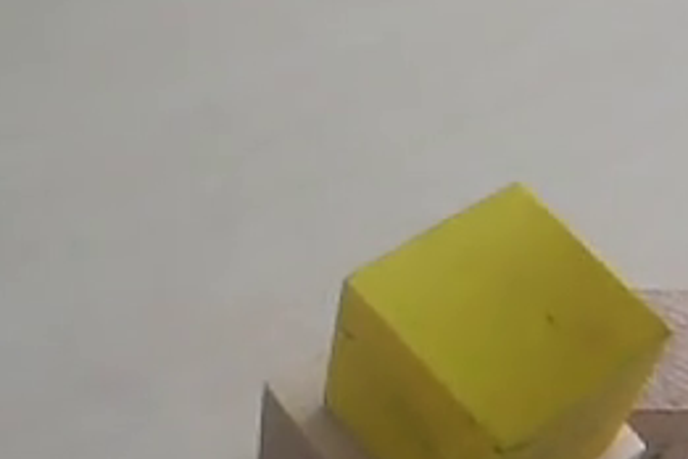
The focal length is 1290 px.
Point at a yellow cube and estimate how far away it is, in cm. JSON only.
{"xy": [494, 354], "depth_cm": 31.3}
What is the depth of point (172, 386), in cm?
45.0
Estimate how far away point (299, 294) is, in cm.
48.2
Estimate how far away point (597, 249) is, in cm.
52.1
